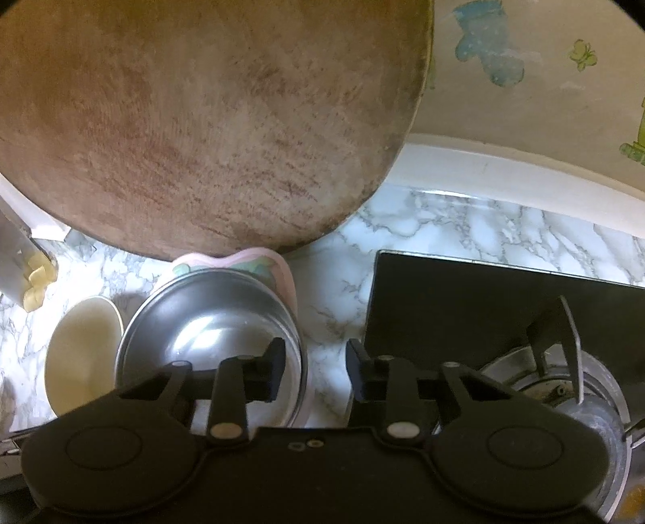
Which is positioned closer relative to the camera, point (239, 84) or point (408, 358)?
point (239, 84)

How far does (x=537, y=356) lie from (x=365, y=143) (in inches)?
7.04

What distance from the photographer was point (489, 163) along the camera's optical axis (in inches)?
9.27

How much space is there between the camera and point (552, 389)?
0.144m

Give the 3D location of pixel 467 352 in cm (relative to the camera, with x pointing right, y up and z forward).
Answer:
(10.6, -5.5, 19.0)

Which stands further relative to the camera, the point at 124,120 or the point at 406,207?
the point at 406,207

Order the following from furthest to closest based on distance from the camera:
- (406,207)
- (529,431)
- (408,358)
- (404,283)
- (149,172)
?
(406,207) > (404,283) > (408,358) > (149,172) > (529,431)

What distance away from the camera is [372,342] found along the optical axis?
0.207m

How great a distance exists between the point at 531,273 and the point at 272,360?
9.11 inches

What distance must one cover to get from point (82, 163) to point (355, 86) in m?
0.191

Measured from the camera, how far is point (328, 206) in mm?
172

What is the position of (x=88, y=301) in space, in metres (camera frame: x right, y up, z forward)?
(-0.196, -0.022, 0.196)

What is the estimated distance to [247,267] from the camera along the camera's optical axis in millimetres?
174

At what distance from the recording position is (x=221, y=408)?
0.064 m

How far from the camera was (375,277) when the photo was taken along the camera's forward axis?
235mm

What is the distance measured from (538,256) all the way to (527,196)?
0.069 m

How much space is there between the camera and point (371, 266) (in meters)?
0.246

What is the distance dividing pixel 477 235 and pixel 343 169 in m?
0.169

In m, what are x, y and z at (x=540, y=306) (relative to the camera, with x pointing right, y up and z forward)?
(0.182, -0.025, 0.195)

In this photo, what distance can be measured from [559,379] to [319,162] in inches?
8.26

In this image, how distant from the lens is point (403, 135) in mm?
120

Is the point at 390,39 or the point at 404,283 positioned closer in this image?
the point at 390,39

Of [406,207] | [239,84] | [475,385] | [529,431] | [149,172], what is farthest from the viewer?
[406,207]
